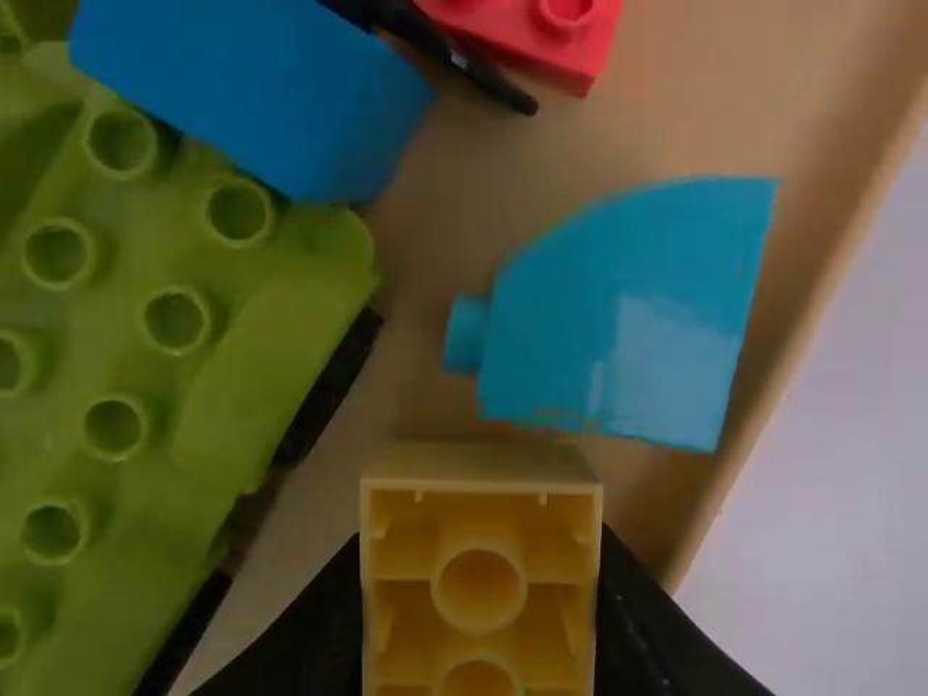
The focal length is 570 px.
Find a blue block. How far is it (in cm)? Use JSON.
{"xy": [261, 87], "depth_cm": 6.2}
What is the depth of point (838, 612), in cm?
10.7
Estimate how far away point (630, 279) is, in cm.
6.5
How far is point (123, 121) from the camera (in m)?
0.070
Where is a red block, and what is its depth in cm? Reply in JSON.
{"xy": [535, 29], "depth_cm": 8.2}
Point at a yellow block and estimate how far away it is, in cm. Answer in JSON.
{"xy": [482, 544], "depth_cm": 7.2}
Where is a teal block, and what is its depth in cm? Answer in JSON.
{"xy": [624, 319], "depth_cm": 6.6}
